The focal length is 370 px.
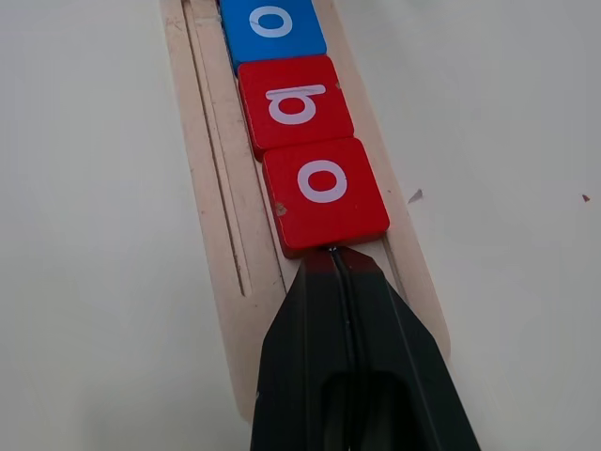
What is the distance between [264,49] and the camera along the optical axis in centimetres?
11.8

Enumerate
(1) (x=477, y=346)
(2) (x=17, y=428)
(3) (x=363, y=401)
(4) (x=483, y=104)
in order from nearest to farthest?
(3) (x=363, y=401), (2) (x=17, y=428), (1) (x=477, y=346), (4) (x=483, y=104)

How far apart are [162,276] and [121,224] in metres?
0.020

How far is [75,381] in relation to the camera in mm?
94

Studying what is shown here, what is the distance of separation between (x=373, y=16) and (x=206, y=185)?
9.7cm

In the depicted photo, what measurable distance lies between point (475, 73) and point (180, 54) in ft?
0.363

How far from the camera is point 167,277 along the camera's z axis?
104 mm

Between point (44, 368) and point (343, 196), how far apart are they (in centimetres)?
9.1

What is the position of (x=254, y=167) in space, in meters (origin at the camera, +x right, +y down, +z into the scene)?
(-0.013, -0.017, 0.111)

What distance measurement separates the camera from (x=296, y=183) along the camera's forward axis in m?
0.106

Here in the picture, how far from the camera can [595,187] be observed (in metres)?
0.136

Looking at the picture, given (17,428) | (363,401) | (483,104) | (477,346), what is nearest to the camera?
(363,401)

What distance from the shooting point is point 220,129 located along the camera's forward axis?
0.371 ft

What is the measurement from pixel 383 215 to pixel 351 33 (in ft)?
0.252

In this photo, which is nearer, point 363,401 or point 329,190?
point 363,401

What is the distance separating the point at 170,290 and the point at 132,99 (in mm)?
63

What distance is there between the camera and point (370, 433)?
6.3cm

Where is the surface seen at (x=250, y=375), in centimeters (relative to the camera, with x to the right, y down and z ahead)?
(-1.2, 3.9, 9.6)

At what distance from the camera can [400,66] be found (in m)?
0.139

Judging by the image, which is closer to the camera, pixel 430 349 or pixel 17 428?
pixel 430 349

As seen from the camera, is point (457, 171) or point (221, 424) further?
point (457, 171)

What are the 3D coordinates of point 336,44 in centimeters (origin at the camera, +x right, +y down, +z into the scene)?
(1.4, -6.3, 12.9)

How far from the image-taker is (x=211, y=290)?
0.104m
